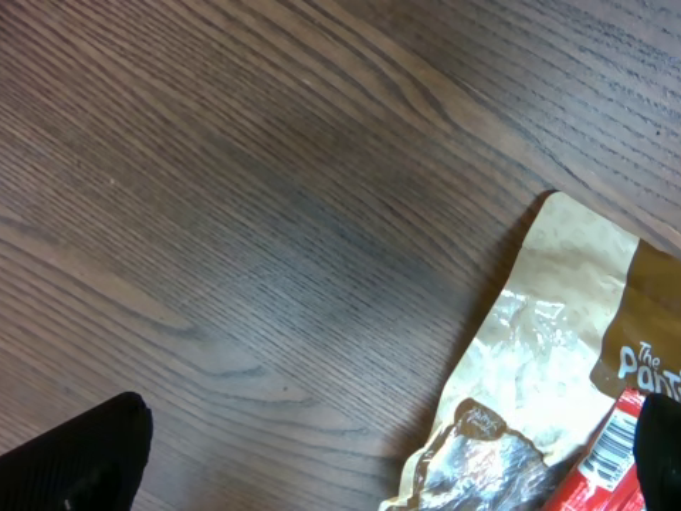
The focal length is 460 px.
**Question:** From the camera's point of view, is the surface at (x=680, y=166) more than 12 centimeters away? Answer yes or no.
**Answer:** Yes.

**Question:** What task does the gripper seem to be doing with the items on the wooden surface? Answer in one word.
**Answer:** Picking

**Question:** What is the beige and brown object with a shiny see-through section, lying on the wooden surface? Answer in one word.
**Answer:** Pouch

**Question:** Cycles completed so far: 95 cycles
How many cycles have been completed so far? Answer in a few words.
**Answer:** 95 cycles

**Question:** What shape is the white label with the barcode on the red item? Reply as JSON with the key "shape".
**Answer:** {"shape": "rectangle"}

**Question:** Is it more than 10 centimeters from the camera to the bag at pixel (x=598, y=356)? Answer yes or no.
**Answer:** Yes.

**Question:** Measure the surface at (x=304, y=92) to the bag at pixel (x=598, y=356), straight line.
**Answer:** Just about 16.2 centimeters.

